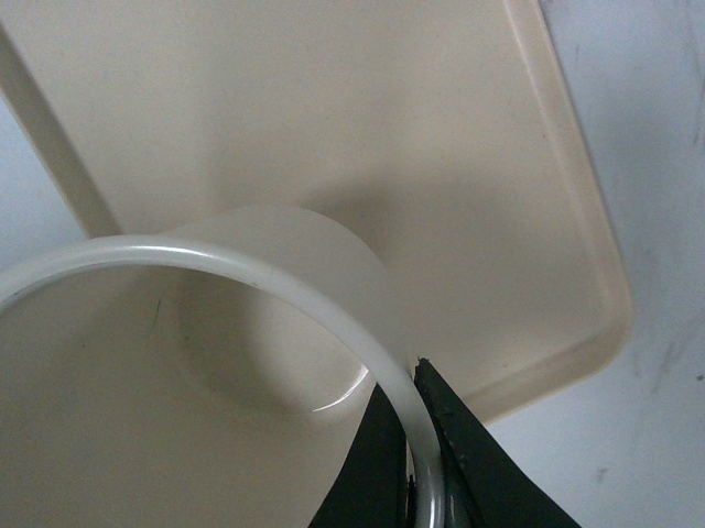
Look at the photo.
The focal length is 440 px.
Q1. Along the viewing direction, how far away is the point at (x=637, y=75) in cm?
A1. around 21.2 cm

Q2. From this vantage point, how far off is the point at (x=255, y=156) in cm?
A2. around 20.5 cm

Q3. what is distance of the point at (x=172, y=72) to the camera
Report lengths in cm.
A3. around 19.8 cm

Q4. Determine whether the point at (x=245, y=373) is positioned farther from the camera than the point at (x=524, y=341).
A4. no

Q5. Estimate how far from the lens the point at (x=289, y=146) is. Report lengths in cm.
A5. around 20.6 cm

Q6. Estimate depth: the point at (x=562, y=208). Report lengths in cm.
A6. around 21.9 cm

